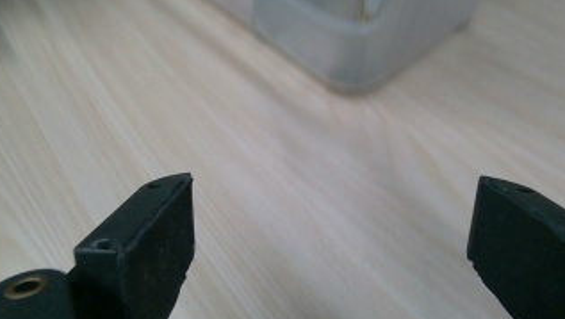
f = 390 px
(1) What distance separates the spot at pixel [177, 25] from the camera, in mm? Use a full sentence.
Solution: Looking through the camera, the spot at pixel [177, 25] is about 275 mm away.
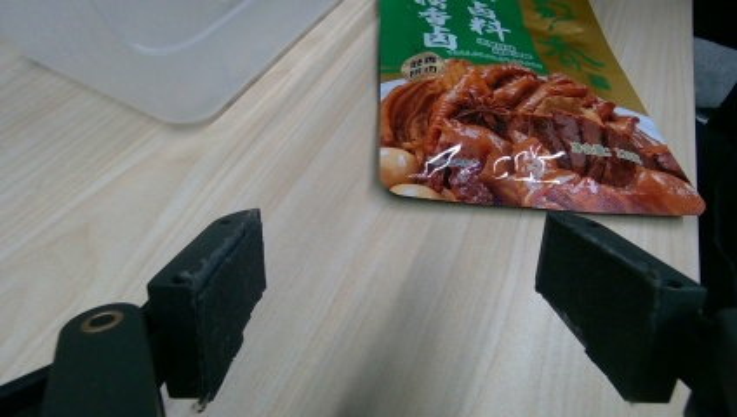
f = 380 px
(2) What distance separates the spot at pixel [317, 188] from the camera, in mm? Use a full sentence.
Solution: Looking through the camera, the spot at pixel [317, 188] is about 183 mm away.
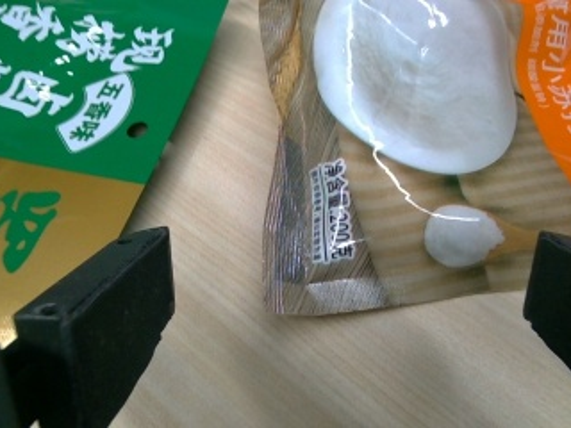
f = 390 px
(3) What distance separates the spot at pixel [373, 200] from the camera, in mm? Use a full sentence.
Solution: Looking through the camera, the spot at pixel [373, 200] is about 125 mm away.
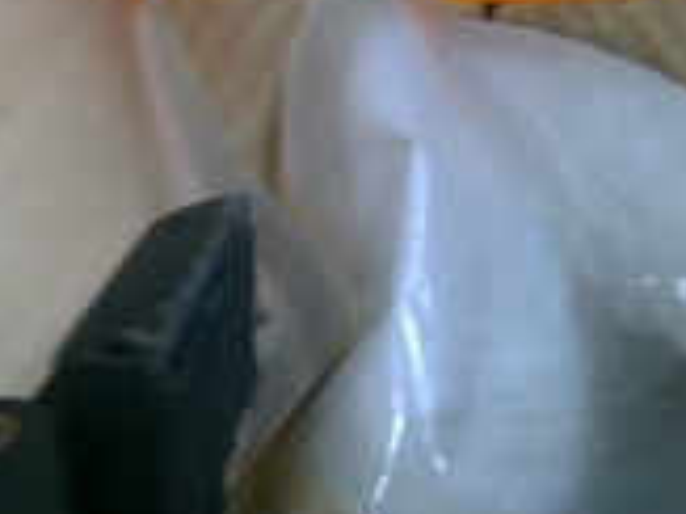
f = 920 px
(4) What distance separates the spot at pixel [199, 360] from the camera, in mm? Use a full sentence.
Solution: Looking through the camera, the spot at pixel [199, 360] is about 74 mm away.
